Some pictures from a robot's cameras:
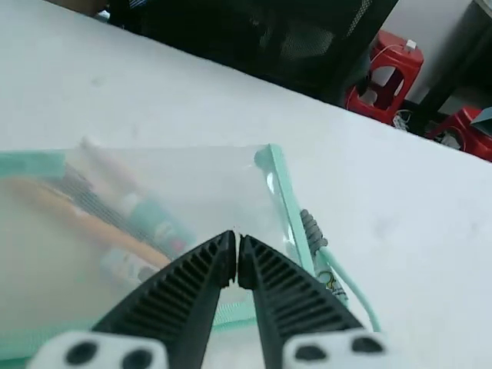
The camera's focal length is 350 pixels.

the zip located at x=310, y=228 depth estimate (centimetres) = 31.0
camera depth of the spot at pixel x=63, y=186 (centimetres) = 27.0
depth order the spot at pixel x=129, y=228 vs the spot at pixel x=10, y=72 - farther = spot at pixel x=10, y=72
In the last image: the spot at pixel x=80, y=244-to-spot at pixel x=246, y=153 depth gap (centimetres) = 12.7
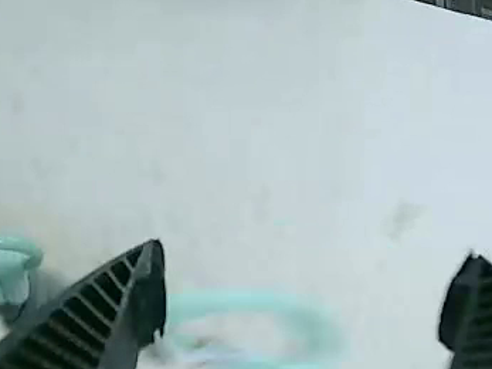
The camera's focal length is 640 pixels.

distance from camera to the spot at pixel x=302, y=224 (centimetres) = 41.9
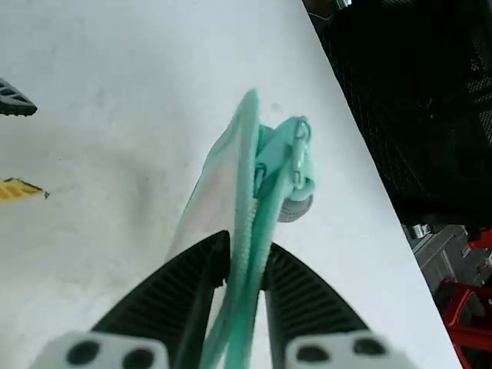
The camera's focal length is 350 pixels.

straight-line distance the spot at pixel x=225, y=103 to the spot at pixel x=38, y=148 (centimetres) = 19.7
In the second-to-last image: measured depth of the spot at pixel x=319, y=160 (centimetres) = 44.0
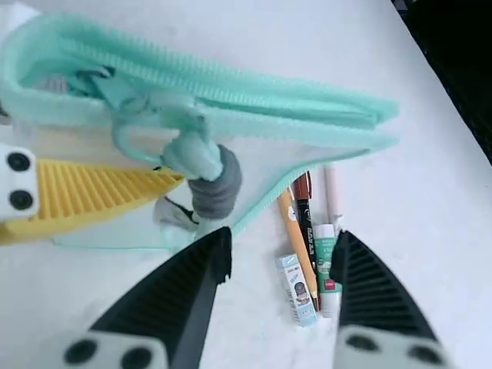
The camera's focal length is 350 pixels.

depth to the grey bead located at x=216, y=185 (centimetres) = 11.7
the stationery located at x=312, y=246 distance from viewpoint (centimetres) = 34.3
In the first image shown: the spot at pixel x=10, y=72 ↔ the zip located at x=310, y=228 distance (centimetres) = 32.8
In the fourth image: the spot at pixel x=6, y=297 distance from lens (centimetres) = 24.2
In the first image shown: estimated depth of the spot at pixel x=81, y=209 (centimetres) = 26.0
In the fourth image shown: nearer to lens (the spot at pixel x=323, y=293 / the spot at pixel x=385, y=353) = spot at pixel x=385, y=353
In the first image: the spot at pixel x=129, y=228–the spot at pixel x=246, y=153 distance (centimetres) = 15.3
